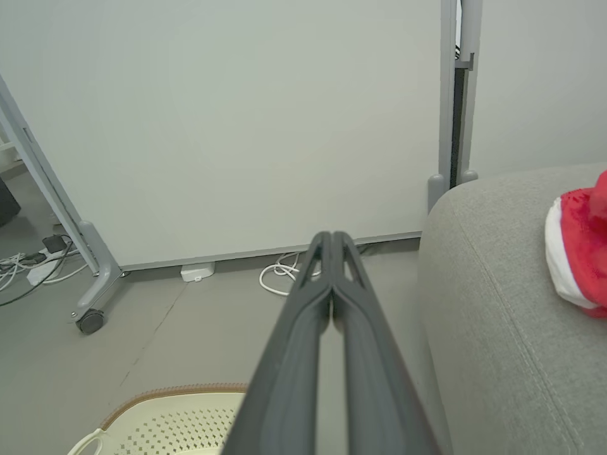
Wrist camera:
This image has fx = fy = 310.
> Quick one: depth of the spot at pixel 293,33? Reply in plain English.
61 cm.
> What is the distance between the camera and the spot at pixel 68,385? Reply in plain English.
Maybe 74 cm.
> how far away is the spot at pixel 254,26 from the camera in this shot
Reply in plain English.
Its depth is about 61 cm.
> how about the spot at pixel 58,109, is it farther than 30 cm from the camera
Yep
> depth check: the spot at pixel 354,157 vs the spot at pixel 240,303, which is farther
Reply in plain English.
My answer is the spot at pixel 240,303.
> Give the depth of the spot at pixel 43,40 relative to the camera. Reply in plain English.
Estimated at 67 cm.
